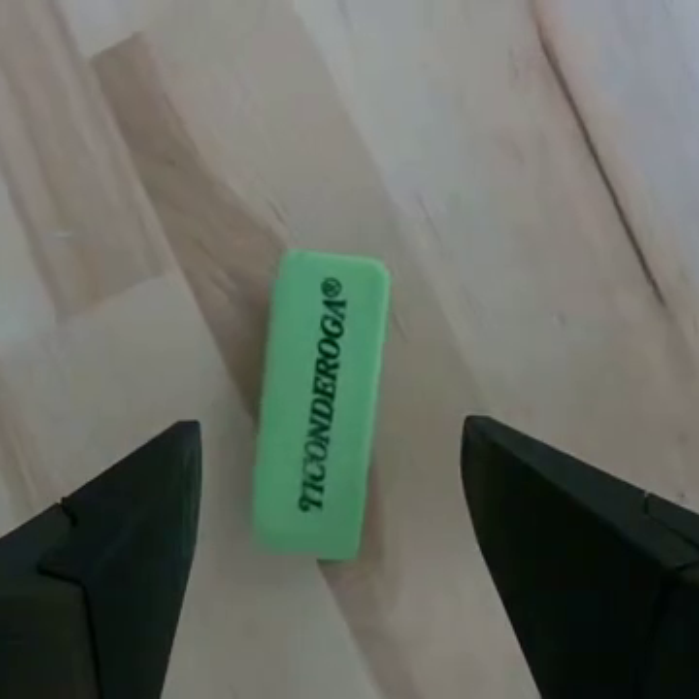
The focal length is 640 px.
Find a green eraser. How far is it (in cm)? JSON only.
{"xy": [332, 288], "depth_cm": 11.5}
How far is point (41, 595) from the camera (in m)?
0.051
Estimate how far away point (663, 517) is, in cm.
7.2
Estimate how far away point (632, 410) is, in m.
0.120
